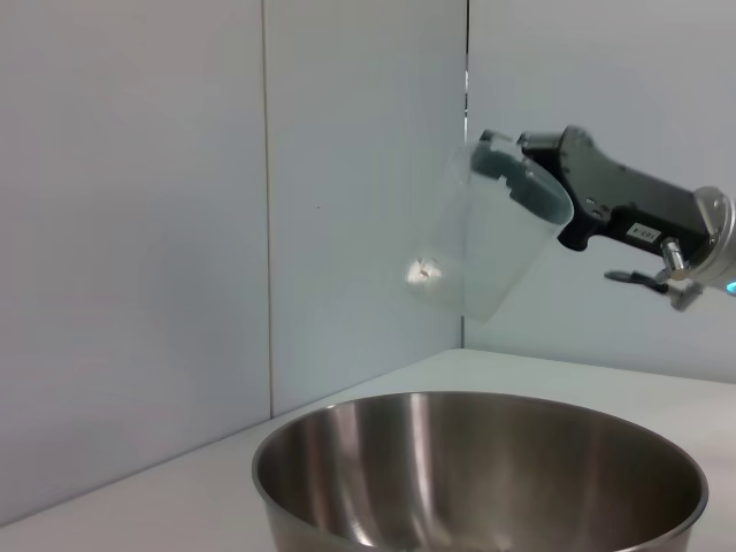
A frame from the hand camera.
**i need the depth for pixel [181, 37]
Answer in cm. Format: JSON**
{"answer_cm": 56.9}

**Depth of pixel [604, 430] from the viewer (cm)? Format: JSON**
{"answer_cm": 42.5}

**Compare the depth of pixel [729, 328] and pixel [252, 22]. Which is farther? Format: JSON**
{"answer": "pixel [729, 328]"}

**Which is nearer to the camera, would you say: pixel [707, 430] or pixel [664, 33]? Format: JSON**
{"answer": "pixel [707, 430]"}

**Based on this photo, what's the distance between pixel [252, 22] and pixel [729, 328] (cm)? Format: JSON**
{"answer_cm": 62.5}

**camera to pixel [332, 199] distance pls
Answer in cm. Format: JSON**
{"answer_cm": 74.1}

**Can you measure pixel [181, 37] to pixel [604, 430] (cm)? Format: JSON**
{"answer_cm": 43.3}

